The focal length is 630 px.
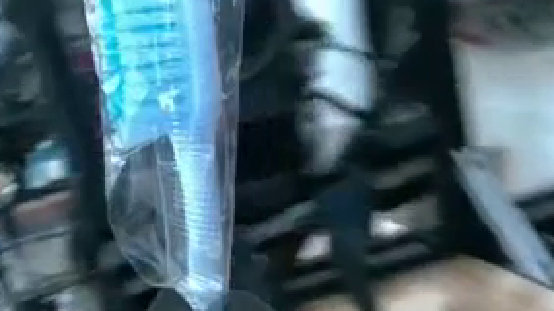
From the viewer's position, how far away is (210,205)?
120mm

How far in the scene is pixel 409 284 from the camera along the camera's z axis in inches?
26.60

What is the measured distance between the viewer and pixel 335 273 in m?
0.687

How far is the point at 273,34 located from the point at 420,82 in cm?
37.7

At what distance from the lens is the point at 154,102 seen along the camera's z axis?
11.8 centimetres

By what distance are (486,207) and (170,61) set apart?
0.602 m

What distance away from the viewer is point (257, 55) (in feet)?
1.074

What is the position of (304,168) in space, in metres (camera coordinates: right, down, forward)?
(0.012, 0.007, 0.330)

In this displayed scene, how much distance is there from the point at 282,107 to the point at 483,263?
18.05 inches

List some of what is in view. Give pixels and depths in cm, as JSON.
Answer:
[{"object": "teal toothbrush", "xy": [152, 10], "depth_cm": 11.8}]

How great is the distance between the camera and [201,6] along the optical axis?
0.121 metres

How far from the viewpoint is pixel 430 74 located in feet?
2.230

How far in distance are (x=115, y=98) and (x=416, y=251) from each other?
625mm

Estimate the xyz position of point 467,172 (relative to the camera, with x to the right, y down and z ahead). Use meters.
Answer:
(0.188, 0.019, 0.692)

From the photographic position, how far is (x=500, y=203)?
67.2 centimetres
